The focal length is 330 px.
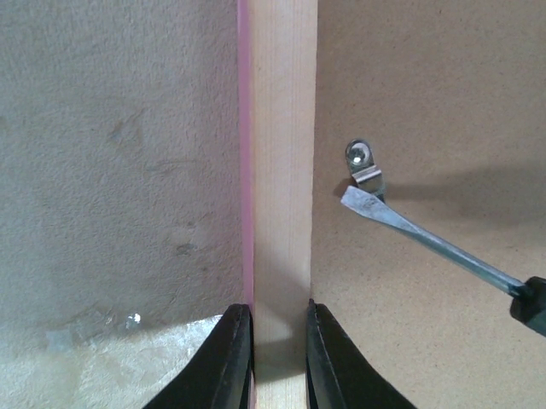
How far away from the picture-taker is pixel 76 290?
0.301ft

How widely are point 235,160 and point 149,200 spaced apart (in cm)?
2.6

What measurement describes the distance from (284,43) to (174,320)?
3.24 inches

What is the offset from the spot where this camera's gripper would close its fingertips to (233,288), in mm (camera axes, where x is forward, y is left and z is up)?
(7, 14, 8)

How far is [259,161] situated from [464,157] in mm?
64

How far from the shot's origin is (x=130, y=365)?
101 millimetres

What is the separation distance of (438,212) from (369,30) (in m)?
0.06

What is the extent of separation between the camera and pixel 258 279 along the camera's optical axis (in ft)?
0.27

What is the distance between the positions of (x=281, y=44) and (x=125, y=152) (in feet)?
0.16

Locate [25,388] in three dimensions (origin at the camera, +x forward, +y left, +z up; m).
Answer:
(0.095, 0.072, -0.053)

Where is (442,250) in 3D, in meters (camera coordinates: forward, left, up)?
(0.099, -0.050, -0.014)

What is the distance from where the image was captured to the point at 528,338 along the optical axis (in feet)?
0.39

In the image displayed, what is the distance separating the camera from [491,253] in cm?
10.8

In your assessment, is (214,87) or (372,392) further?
(214,87)

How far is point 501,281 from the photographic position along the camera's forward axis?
0.08 m

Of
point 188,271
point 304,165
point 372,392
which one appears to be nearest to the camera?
point 372,392

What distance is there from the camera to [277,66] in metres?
0.07

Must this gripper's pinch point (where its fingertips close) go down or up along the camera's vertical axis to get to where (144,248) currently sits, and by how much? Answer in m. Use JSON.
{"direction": "up", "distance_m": 0.022}

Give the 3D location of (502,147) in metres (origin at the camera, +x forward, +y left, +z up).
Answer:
(0.100, -0.069, 0.017)

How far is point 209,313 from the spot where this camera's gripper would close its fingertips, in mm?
22

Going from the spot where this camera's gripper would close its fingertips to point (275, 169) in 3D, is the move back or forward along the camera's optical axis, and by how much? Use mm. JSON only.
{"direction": "back", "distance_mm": 20}

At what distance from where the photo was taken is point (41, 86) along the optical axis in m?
0.08

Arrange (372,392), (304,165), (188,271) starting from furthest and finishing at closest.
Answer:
(188,271) → (304,165) → (372,392)

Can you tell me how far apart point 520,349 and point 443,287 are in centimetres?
4.6

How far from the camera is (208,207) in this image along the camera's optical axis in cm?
9.4

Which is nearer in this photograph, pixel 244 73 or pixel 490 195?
pixel 244 73

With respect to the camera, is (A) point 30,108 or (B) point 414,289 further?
(B) point 414,289
